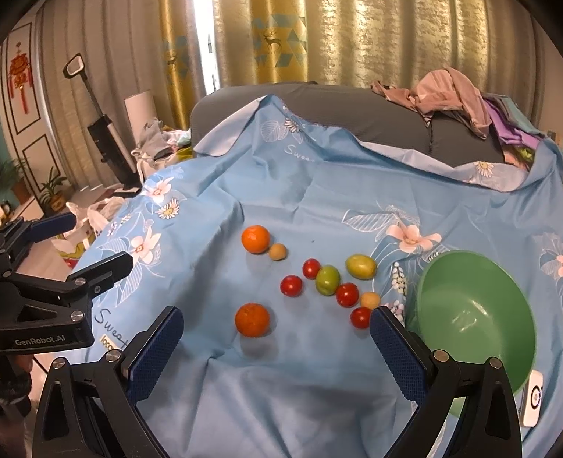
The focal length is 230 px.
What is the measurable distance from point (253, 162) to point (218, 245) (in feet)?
0.996

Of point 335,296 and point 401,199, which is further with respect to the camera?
point 401,199

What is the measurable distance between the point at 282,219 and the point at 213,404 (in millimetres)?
306

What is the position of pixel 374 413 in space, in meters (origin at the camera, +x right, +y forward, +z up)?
(0.093, 0.153, -0.178)

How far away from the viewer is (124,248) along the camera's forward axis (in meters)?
0.369

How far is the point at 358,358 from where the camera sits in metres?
0.213

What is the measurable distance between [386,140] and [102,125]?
141.4 cm

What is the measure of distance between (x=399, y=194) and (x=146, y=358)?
0.519 m

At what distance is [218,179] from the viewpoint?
52.3 cm

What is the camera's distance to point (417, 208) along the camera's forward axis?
0.414 meters

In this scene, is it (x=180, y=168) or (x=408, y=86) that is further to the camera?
(x=408, y=86)

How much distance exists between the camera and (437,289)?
0.249 m

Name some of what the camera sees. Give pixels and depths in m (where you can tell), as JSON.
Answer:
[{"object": "blue floral cloth", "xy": [297, 376], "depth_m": 0.187}, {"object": "empty green bowl", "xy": [477, 321]}]

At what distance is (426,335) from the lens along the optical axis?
0.220 m

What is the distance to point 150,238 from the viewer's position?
386 millimetres

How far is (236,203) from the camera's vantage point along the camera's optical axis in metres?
0.404

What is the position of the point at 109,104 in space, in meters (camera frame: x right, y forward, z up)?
(-1.143, 1.025, 0.866)

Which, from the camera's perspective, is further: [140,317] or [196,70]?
[196,70]
